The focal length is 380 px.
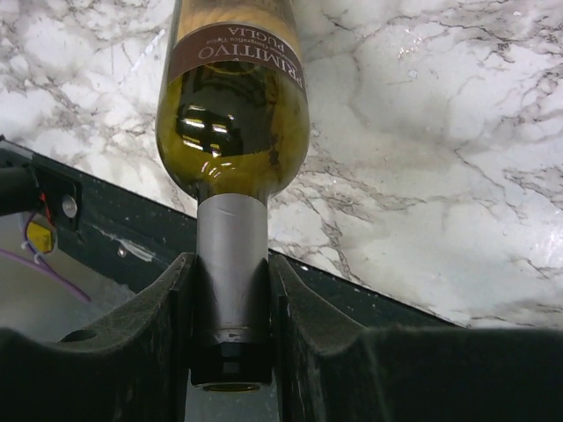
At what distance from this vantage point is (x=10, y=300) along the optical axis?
62.9cm

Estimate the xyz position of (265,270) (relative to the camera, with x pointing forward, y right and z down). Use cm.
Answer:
(13.9, -0.6, 2.2)

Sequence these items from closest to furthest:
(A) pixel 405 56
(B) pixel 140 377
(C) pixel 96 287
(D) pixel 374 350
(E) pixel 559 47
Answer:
(D) pixel 374 350 → (B) pixel 140 377 → (E) pixel 559 47 → (A) pixel 405 56 → (C) pixel 96 287

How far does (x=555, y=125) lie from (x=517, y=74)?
38 mm

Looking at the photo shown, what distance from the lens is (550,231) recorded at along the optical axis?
252 mm

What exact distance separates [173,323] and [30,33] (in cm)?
52.7

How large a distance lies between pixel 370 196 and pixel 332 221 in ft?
0.126

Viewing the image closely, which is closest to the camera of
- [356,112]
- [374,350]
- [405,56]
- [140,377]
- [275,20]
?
[374,350]

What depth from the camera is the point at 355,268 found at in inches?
12.51

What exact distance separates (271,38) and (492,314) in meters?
0.238

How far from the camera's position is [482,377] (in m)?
0.033

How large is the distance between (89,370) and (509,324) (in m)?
0.298

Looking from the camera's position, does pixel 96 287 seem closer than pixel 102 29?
No

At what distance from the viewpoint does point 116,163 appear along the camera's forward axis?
0.424m

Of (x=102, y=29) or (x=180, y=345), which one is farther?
(x=102, y=29)

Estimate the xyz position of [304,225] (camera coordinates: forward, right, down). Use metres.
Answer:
(0.331, 0.019, 0.012)

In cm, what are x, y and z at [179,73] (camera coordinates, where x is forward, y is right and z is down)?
(16.4, -4.5, -6.0)

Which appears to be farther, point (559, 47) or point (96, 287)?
point (96, 287)

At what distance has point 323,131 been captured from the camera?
1.000 ft

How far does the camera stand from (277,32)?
0.180 metres

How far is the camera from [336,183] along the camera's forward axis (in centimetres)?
30.9

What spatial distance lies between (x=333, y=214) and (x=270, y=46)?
0.557ft

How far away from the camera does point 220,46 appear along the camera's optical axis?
0.164 m
